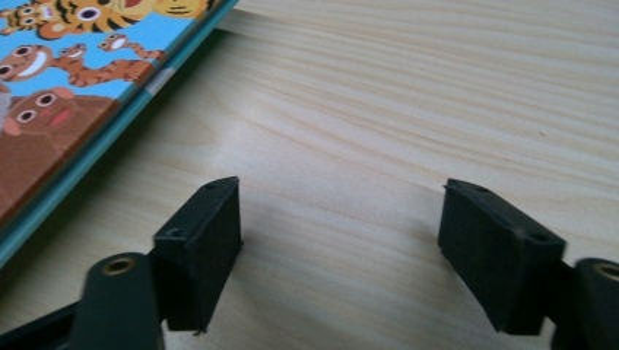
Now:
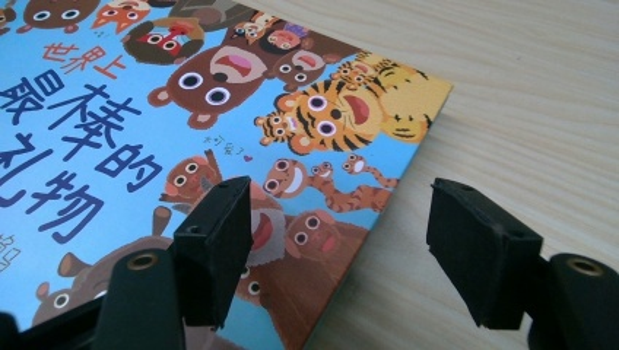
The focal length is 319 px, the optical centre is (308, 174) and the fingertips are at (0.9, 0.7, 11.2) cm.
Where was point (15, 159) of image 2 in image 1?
out of view
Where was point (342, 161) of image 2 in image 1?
[99, 41]
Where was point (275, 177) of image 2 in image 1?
[10, 62]
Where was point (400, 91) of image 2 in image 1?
out of view
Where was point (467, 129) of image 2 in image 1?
[288, 26]
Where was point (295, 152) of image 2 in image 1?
[43, 38]
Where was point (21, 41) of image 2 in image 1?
out of view
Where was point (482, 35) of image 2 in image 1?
out of view
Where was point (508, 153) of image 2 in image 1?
[327, 43]
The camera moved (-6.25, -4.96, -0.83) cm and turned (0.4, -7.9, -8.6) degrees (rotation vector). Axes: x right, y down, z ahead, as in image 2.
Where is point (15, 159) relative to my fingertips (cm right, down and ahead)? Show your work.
Same point in image 1: out of view, so can't triangulate
Depth ≈ 12.9 cm
Right of the camera ≈ -12.0 cm
Down from the camera ≈ -0.6 cm
Offset = (right, down, depth) − fingertips = (-12.0, -0.6, 12.9) − (0.9, 0.7, 11.2) = (-12.9, -1.3, 1.7) cm
Between the fingers? no
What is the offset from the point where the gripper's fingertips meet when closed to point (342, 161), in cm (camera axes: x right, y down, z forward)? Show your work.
Same point in image 1: (99, 41)
Lens distortion: small
With the camera's turn undone = (99, 41) rotated by (-0.4, 7.9, 8.6) degrees = (177, 28)
Disparity in x = 177 − 342 = -165 px
Pixels from centre = 177 − 308 = -131 px
Depth = (focal length × move right − pixels from centre × move ahead) / disparity = (319 × (-6.25) − (-131) × (-0.83)) / (-165) = (-1993.75 − 108.73) / (-165) = -2102.48 / (-165) = 12.7 cm
Right of the camera = (x − centre x) × depth / focal length = (342 − 308) × 12.7 / 319 = 1.4 cm
Down from the camera = (y − centre y) × depth / focal length = (161 − 174) × 12.7 / 319 = -0.5 cm
Offset = (right, down, depth) − fingertips = (1.4, -0.5, 12.7) − (0.9, 0.7, 11.2) = (0.5, -1.2, 1.5) cm
Between the fingers? no
